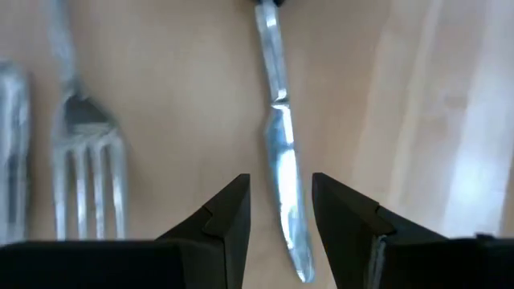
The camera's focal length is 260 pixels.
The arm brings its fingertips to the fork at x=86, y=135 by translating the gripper 0.087 metres to the left, 0.018 metres up and 0.014 metres forward.
